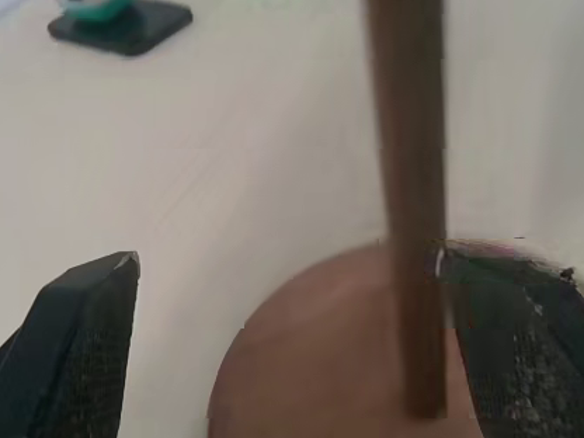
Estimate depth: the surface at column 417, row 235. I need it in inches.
The depth is 4.4 in.
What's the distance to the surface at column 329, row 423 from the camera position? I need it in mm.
Somewhere near 173 mm.
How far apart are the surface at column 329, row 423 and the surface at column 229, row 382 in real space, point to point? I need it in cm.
roughly 3.7 cm
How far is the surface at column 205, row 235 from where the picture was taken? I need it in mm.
Around 256 mm.
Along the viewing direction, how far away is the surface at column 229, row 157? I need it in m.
About 0.295 m.
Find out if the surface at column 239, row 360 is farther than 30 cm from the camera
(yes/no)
no
